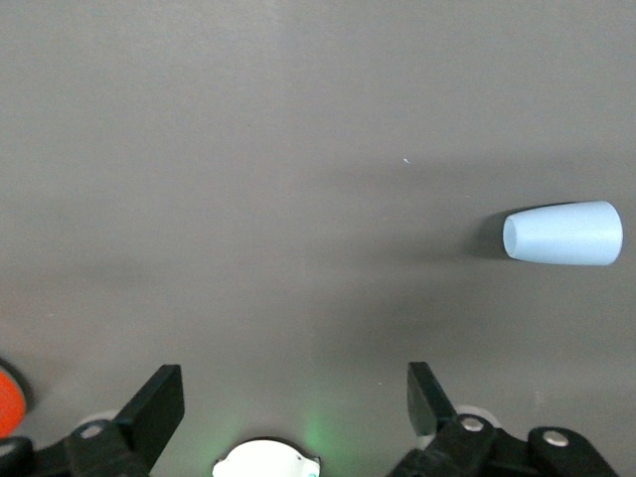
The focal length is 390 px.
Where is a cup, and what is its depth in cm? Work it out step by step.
Location: (581, 233)
Endpoints: (562, 205), (562, 263)
Apparent span = 263 - 205 = 58 px
True span ≈ 6.8 cm
Distance from the camera = focal length × true span / apparent span = 390 × 6.8 / 58 = 45.7 cm
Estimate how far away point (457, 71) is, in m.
0.427
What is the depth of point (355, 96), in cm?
43.9
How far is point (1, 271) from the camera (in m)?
0.537
